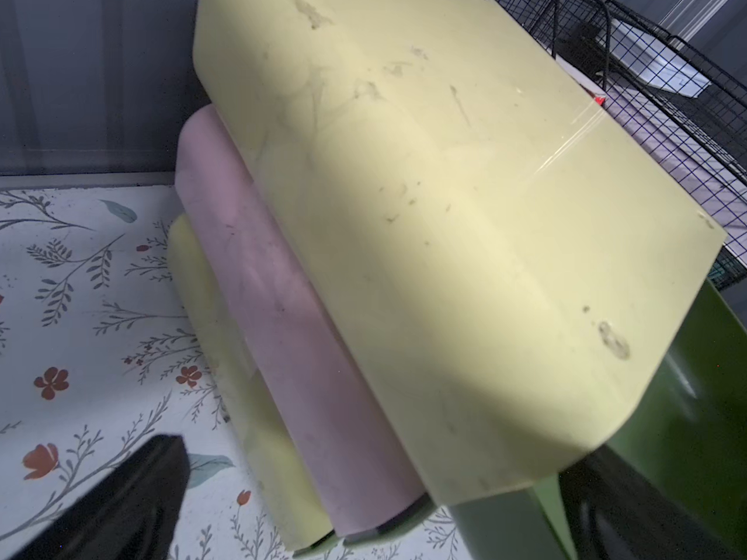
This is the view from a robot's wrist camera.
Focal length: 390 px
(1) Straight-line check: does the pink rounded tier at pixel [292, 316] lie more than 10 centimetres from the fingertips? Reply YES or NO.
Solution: NO
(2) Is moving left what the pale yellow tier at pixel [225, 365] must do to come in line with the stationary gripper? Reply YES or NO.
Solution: NO
